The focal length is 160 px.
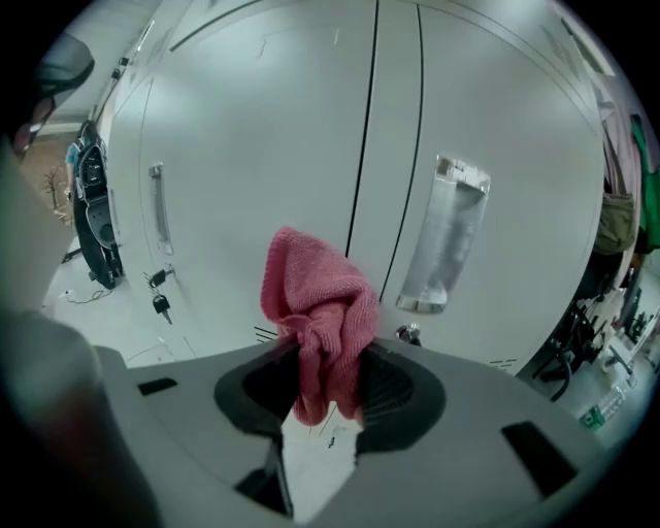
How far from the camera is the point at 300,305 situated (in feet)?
0.331

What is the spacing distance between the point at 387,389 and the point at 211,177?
18.5 centimetres

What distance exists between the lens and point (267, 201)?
0.099 m

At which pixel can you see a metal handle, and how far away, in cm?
(443, 238), 8.7 cm

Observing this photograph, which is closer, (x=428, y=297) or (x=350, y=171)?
(x=350, y=171)

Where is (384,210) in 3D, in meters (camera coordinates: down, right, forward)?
(-0.031, 0.032, 0.089)

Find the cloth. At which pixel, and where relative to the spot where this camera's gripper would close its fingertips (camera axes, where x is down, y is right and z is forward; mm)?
(315, 310), offset (-21, -3, -8)

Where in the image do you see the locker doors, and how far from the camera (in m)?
(259, 125), 0.079 m

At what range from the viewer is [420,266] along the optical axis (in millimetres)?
97

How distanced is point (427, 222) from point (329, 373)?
117 mm

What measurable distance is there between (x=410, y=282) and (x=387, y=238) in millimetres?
37

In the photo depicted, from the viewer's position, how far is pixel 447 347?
0.119m

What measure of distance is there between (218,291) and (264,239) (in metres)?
0.091

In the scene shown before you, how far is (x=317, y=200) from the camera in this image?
93mm

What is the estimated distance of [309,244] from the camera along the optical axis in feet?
0.351

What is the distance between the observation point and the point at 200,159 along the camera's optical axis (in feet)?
0.304

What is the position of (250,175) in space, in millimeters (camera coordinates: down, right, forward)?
(-60, -56, 93)

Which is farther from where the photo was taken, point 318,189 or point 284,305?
point 284,305

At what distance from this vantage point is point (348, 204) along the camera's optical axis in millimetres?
91
